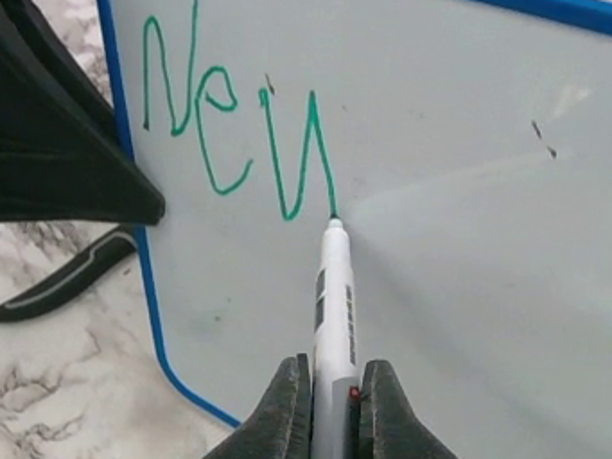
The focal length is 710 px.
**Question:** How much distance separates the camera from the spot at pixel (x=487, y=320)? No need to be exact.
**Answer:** 20 cm.

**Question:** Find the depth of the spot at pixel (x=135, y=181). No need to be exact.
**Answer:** 26 cm.

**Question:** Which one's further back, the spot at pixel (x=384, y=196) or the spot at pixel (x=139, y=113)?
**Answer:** The spot at pixel (x=139, y=113).

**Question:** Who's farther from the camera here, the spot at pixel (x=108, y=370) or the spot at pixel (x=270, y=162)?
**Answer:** The spot at pixel (x=108, y=370).

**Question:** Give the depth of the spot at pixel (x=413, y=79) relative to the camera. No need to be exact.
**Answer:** 18 cm.

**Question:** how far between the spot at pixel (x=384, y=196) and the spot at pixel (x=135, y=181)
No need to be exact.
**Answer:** 10 cm.

